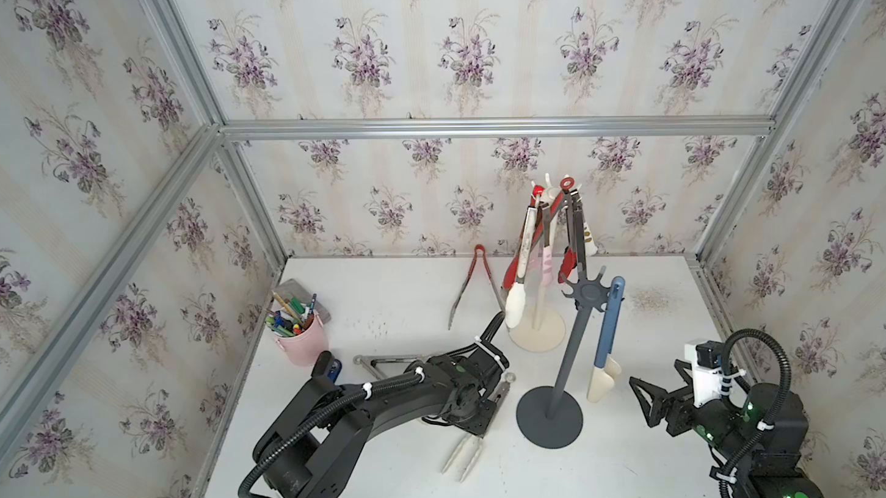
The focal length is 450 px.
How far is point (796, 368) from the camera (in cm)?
95.7
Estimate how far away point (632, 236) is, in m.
1.246
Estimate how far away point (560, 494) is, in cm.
84.7
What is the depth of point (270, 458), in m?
0.416
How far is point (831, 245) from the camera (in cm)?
86.4
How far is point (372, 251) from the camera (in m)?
1.257
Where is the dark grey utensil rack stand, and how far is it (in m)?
(549, 417), 0.927 m
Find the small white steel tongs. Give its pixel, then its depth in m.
(590, 249), 0.874 m
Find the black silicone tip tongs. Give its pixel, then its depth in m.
(574, 210), 0.772 m
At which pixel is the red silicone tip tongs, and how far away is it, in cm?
(568, 260), 89.0 cm
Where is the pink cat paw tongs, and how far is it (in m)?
(545, 234), 0.774 m
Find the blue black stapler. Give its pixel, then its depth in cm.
(326, 362), 96.2 cm
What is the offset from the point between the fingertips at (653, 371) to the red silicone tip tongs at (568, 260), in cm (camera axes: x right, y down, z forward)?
-10.8, -19.6, 15.8
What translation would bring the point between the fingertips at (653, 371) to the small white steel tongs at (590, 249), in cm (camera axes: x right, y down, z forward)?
-7.0, -21.5, 14.3
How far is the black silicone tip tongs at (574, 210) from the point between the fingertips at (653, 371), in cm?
30.0
